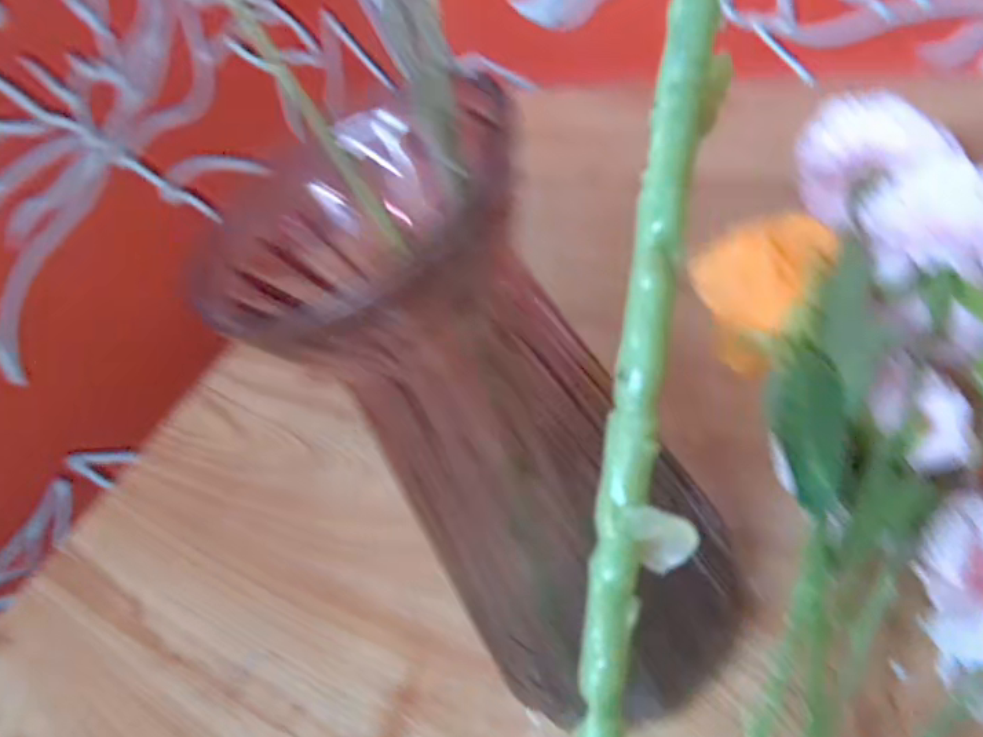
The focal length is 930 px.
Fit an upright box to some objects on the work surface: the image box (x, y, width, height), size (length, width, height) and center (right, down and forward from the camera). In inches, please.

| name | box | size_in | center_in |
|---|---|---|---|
| white flower | [870, 357, 107, 118] | [1.2, 1.1, 2.1] | [6.5, 1.1, 13.1] |

